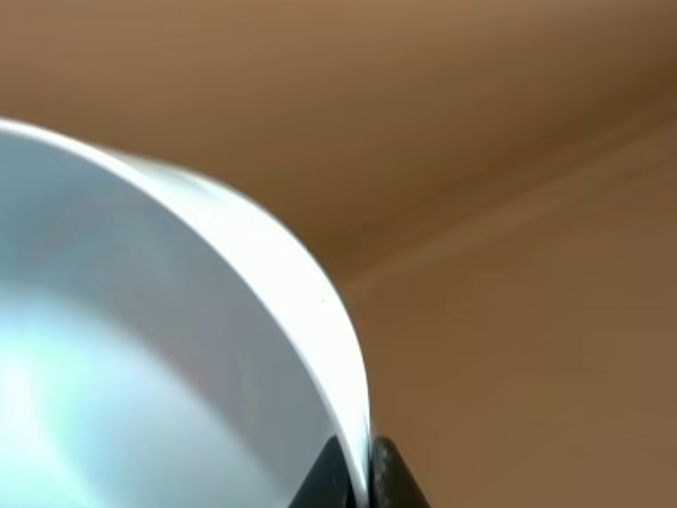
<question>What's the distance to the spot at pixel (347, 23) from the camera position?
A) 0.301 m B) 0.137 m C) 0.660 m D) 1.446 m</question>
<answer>A</answer>
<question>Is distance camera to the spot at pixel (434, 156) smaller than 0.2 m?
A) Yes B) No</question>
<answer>B</answer>
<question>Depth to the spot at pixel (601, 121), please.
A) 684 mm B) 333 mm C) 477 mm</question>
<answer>C</answer>
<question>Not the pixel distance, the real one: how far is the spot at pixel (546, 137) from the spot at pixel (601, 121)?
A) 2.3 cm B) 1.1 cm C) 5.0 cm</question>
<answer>C</answer>
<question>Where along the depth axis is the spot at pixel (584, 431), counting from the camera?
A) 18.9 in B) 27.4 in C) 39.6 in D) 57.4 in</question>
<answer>A</answer>
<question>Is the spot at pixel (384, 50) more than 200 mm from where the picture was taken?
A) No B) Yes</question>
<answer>B</answer>
